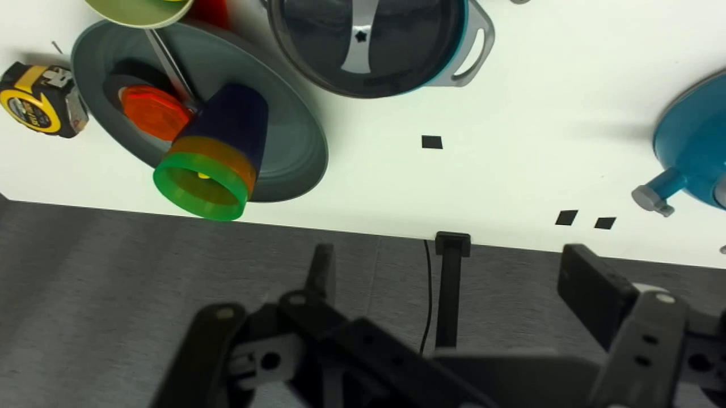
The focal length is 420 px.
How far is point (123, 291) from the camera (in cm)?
102.2
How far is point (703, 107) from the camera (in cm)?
32.2
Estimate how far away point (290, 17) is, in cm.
24.5
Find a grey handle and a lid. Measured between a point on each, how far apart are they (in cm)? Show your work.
Grey handle: pixel (480, 21), depth ≈ 24.0 cm
Lid: pixel (369, 47), depth ≈ 25.3 cm
Difference in the image plane ≈ 6.4 cm
Depth difference = 25.3 - 24.0 = 1.3 cm
Total distance = √(difference in the image plane² + depth difference²) = √(6.4² + 1.3²) = 6.5 cm
